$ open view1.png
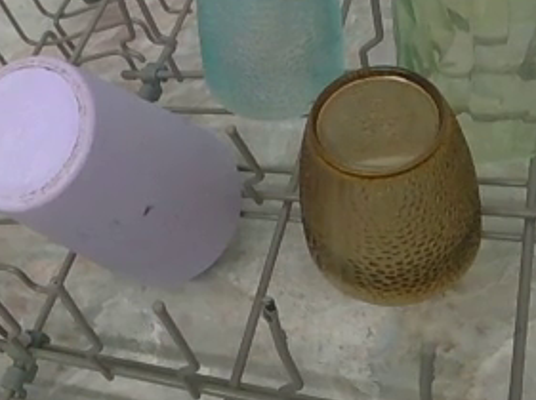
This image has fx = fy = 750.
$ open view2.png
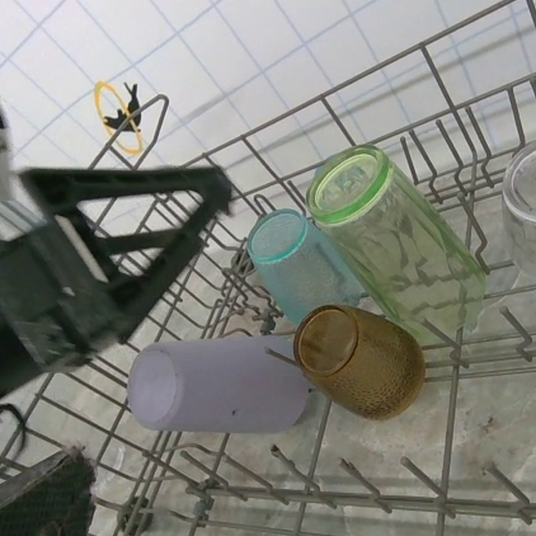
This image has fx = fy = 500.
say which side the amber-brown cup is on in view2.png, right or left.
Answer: right
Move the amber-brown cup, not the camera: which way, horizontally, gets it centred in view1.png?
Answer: left
